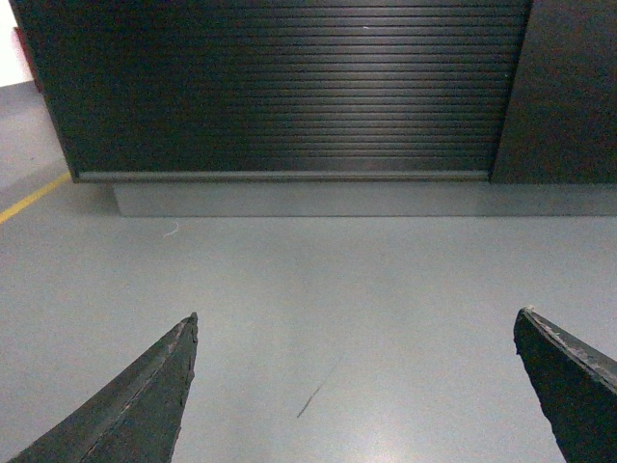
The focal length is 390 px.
Relative to the camera, point (275, 119) is deeper than point (122, 391) by 1.064 metres.
By my estimate, point (413, 62) is 1.065 metres from the camera.
The distance between the lens and point (121, 412) is 0.069 metres.
The segment joining point (122, 391) and point (502, 19) has a length of 1.222 metres.
The camera is separated from point (471, 144) by 1.158 metres.
Measured from the camera, point (346, 175) is 1.224 metres away.
A straight line from point (471, 144) to point (275, 119) would be 0.592 metres long.
The distance from the camera to point (502, 19) is 0.999 metres.
